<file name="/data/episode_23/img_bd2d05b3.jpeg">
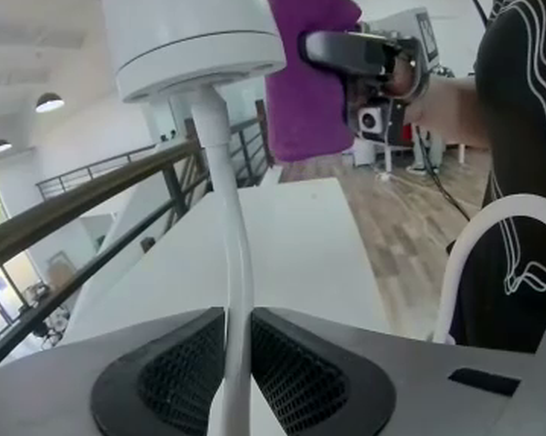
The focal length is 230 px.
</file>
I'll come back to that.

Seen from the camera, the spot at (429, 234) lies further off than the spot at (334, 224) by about 47 inches.
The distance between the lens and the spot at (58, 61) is 123 inches.
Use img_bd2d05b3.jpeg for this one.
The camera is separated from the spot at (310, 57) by 6 inches.
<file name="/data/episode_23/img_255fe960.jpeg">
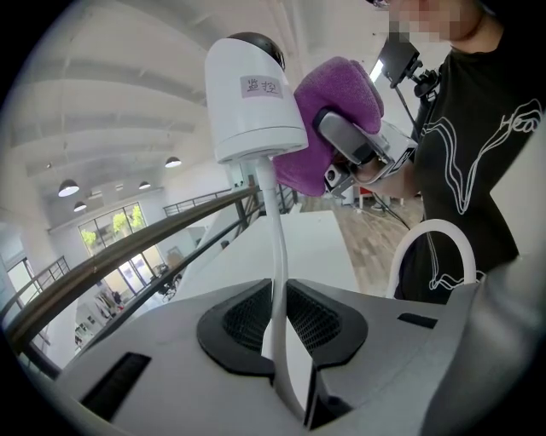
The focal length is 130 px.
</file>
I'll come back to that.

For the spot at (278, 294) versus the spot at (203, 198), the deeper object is the spot at (203, 198).
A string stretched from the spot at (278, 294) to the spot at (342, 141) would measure 6 inches.
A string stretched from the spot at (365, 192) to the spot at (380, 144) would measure 135 inches.
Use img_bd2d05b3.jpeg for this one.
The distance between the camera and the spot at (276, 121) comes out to 7 inches.
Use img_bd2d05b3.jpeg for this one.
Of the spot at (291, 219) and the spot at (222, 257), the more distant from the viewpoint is the spot at (291, 219).
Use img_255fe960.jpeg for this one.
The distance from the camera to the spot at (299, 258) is 21 inches.
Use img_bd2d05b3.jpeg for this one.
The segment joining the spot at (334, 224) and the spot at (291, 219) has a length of 5 inches.
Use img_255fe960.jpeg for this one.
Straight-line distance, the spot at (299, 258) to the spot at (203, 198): 245 inches.
